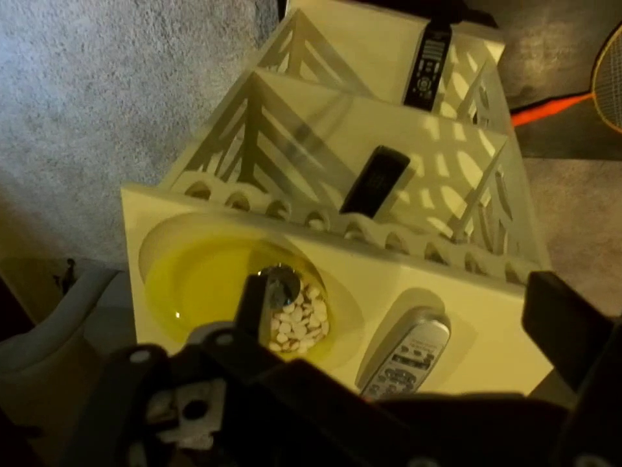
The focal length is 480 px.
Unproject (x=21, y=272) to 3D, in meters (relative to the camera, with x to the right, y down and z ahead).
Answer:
(-1.507, 0.205, 2.473)

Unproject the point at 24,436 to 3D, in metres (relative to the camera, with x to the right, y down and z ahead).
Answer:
(-1.303, 0.926, 2.156)

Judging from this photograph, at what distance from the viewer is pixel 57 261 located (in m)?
2.363

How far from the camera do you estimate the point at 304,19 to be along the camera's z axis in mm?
926

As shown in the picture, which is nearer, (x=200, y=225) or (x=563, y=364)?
(x=563, y=364)

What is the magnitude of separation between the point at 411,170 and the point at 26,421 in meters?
2.083

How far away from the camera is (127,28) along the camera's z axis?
1.529 meters

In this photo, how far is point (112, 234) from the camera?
2.168 metres

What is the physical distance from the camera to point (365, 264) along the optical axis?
40.6 cm

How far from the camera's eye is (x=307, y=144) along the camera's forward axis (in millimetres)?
738

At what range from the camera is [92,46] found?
5.197 feet

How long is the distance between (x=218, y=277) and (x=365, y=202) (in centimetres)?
37.4

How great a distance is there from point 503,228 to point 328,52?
54.7 cm

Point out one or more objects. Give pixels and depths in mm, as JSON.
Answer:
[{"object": "remote", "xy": [409, 356], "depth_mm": 438}]

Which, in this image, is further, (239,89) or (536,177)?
(536,177)

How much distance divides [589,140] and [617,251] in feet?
2.923

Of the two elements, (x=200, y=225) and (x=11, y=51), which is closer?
(x=200, y=225)

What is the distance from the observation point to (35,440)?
2142mm
